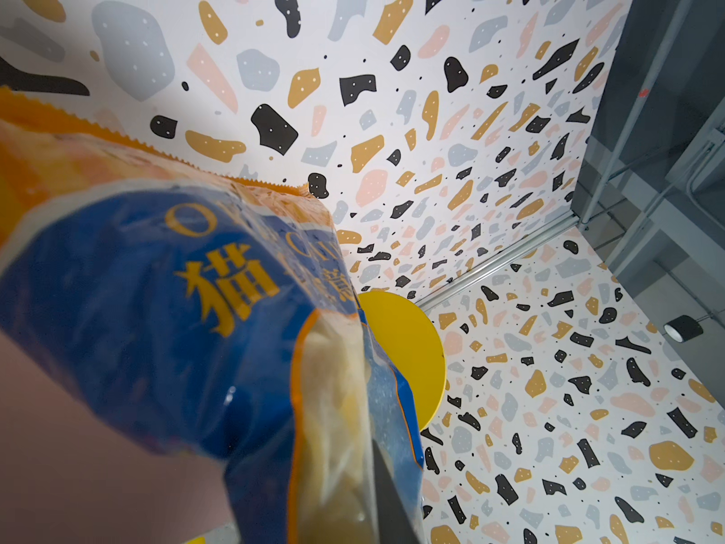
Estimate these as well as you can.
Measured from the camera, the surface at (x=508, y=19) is 0.34 m away.
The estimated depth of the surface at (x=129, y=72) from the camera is 0.23 m.
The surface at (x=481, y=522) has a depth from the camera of 0.69 m.
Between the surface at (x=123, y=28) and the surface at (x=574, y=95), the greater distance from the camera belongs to the surface at (x=574, y=95).
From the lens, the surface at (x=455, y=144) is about 0.45 m away.
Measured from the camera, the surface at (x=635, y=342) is 0.69 m away.
